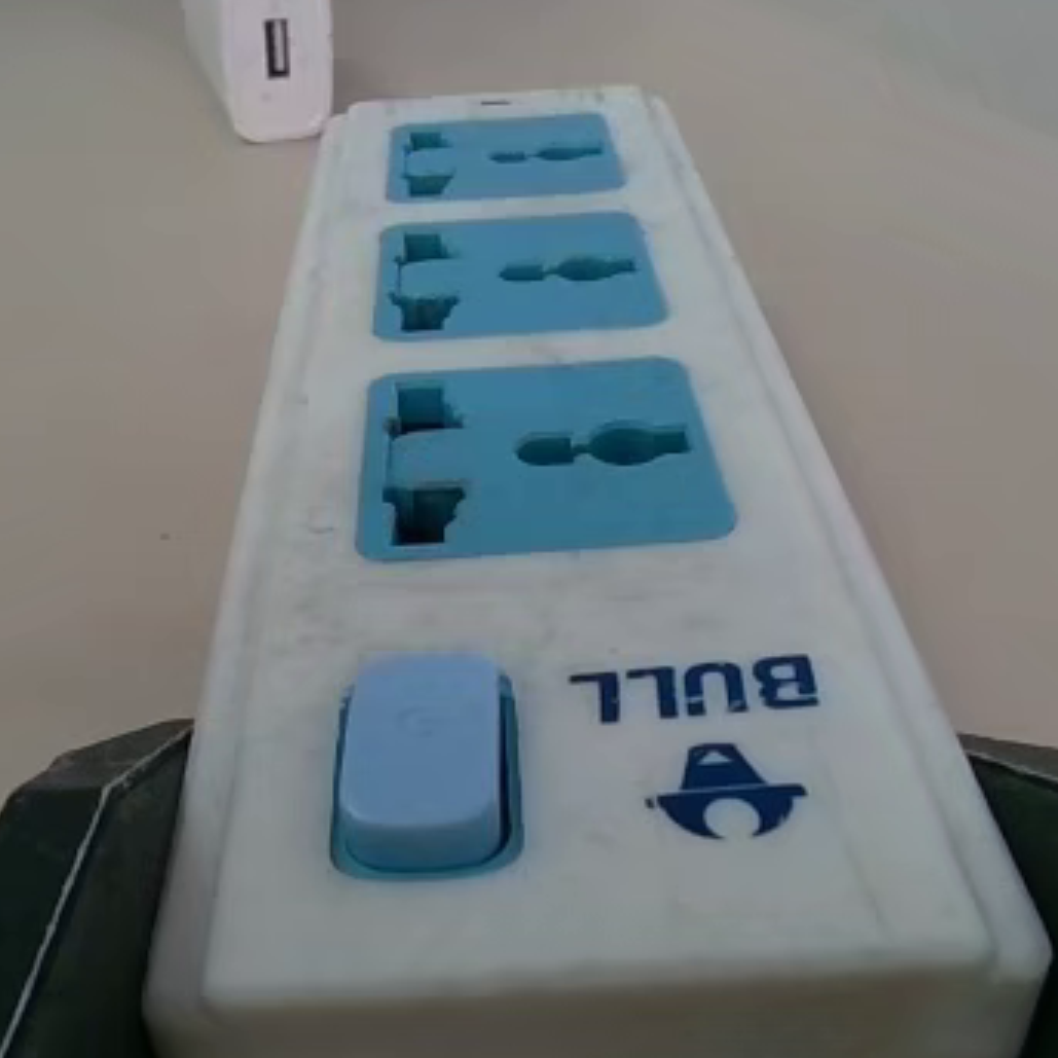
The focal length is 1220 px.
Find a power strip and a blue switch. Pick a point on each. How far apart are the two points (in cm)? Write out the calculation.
Power strip: at (593, 874), depth: about 7.5 cm
Blue switch: at (430, 744), depth: about 8.0 cm
Gap across the image: about 1.3 cm
Depth gap = 8.0 - 7.5 = 0.5 cm
Total distance = sqrt(gap across the image^2 + depth gap^2) = sqrt(1.3^2 + 0.5^2) = 1.4 cm
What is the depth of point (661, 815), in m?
0.078
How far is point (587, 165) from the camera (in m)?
0.173
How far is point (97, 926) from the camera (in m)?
0.068
